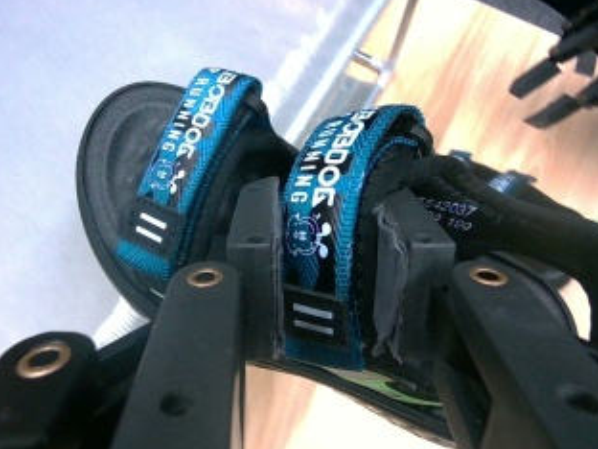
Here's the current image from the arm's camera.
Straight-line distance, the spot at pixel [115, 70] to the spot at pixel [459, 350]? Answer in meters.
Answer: 0.250
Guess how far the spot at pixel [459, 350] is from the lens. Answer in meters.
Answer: 0.075
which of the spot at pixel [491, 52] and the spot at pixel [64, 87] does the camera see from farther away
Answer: spot at pixel [491, 52]
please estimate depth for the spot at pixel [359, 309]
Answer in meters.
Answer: 0.098
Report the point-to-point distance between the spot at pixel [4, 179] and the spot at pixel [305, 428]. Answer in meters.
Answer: 0.290
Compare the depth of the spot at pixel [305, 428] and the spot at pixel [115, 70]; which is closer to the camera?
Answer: spot at pixel [115, 70]
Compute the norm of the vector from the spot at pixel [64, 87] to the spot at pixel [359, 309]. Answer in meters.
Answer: 0.234
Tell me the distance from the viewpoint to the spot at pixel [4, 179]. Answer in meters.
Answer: 0.224
